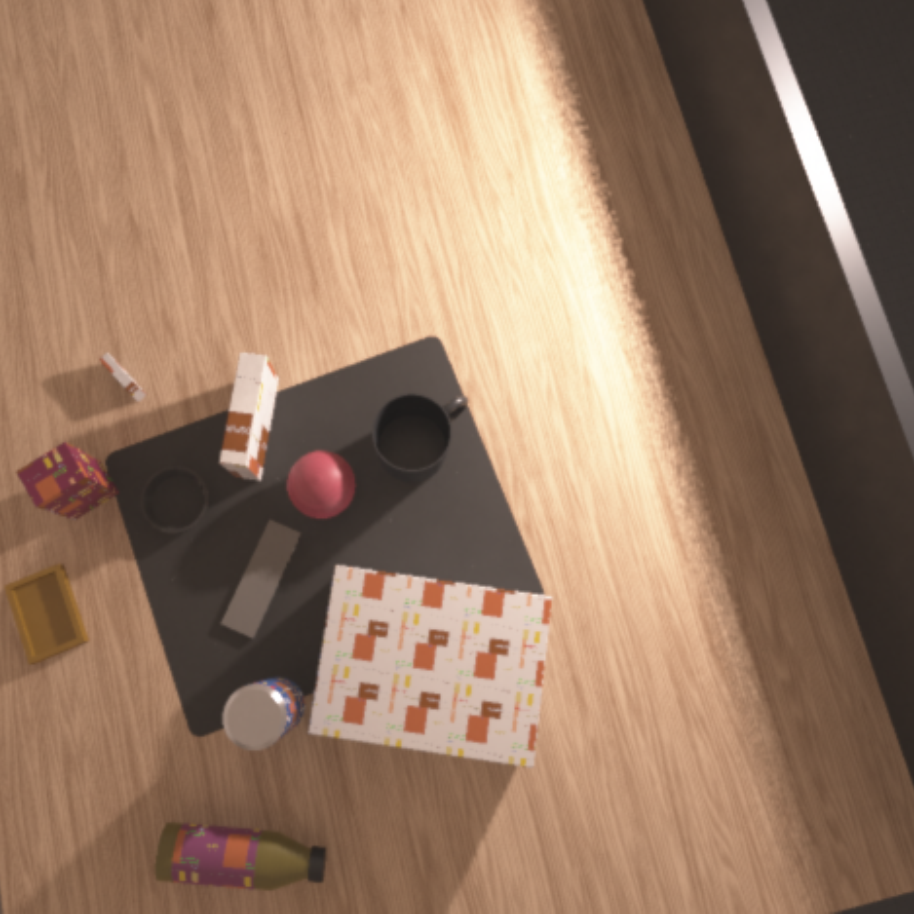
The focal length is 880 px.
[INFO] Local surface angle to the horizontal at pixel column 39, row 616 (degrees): 0
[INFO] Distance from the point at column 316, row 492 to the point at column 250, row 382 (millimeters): 123
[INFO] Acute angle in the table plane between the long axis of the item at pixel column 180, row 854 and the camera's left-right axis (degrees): 4
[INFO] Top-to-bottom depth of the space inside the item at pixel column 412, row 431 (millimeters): 69
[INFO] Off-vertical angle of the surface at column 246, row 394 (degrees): 89
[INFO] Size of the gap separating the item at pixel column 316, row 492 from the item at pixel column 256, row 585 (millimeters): 23
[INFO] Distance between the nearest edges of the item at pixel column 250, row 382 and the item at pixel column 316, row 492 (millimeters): 34
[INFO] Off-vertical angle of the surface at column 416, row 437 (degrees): 90
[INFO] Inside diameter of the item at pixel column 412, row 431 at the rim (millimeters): 73
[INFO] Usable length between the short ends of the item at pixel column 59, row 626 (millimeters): 71
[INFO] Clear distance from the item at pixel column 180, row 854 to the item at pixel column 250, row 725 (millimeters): 83
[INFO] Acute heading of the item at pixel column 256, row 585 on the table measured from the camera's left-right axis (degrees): 67
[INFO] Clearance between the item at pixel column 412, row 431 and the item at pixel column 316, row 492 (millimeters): 29
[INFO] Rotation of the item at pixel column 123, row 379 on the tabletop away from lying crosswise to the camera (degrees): 46
